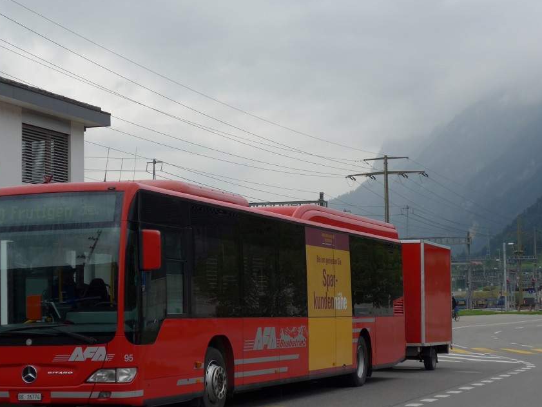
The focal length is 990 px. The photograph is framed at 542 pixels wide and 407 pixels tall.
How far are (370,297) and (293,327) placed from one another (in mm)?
4593

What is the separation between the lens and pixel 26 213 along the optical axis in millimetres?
11751

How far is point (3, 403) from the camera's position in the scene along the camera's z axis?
1195 cm

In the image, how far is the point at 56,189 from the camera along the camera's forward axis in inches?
464

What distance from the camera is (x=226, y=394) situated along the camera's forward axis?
13627 mm

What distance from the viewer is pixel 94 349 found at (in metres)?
11.1

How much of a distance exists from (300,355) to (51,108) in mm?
12925

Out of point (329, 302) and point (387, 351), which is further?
point (387, 351)

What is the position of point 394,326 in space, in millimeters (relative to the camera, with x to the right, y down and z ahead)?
(2727, 2716, 21809)

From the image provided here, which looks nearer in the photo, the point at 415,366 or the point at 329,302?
the point at 329,302

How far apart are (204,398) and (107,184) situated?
3.21 metres

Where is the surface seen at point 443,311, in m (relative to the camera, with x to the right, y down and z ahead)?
(4.43, 2.78, 25.42)

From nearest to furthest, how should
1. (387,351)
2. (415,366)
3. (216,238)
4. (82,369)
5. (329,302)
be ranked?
(82,369)
(216,238)
(329,302)
(387,351)
(415,366)

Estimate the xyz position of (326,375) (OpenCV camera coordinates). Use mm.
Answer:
(970, 3010, 17227)

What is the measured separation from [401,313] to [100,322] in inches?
480

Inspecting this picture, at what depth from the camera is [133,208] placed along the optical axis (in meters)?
11.6

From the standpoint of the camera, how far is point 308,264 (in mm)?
16949

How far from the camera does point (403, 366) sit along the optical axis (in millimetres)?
27028

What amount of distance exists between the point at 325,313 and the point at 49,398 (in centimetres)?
723

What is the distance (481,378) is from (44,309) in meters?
12.3

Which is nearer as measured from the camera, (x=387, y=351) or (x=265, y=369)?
(x=265, y=369)

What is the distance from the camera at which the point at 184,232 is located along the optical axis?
12680mm

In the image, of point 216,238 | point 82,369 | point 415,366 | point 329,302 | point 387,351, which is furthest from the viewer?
point 415,366
